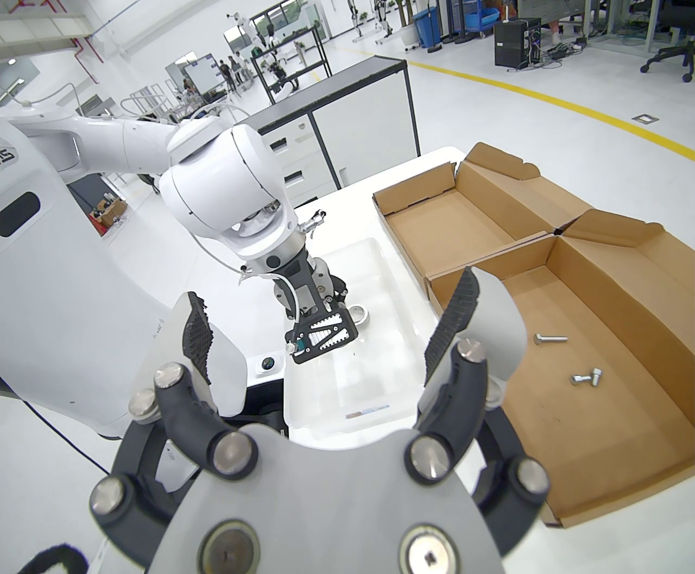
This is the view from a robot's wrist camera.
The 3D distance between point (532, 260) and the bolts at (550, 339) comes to 142 millimetres.
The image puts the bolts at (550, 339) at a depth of 351 millimetres.
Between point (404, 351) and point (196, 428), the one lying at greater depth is point (404, 351).
